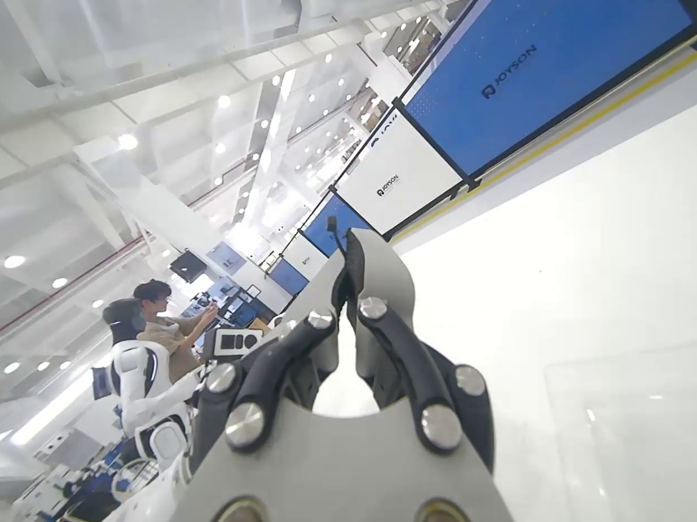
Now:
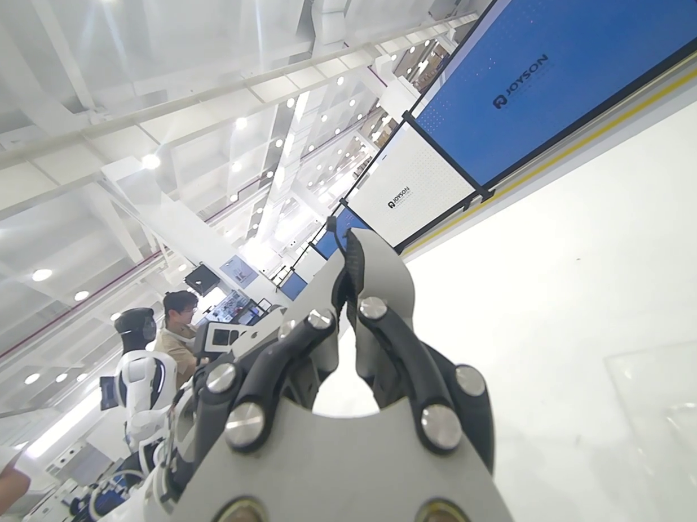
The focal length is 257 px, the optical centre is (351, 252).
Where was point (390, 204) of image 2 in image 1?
[379, 192]
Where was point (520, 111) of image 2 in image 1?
[508, 102]
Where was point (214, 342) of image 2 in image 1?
[222, 346]
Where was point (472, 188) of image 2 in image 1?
[460, 178]
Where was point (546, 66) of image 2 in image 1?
[535, 57]
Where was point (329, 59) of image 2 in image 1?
[317, 34]
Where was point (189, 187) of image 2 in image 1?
[170, 170]
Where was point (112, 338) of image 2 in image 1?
[95, 326]
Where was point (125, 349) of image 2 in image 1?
[115, 340]
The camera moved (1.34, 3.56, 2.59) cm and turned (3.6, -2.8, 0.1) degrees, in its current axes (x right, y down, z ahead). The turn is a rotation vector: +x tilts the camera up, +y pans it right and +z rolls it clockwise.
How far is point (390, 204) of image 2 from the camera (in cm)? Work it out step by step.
Same point in image 1: (379, 192)
Lens distortion: small
Corrected for the turn = (379, 192) rotated by (-3.6, 2.8, -0.1) degrees = (391, 208)
Parallax in y = 208 − 204 = 4 px, too small to triangulate
Estimated depth ≈ 289.9 cm
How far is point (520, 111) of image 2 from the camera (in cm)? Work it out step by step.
Same point in image 1: (508, 102)
Lens distortion: small
Corrected for the turn = (508, 102) rotated by (-3.6, 2.8, -0.1) degrees = (520, 118)
Parallax in y = 118 − 111 = 7 px, too small to triangulate
Estimated depth ≈ 175.9 cm
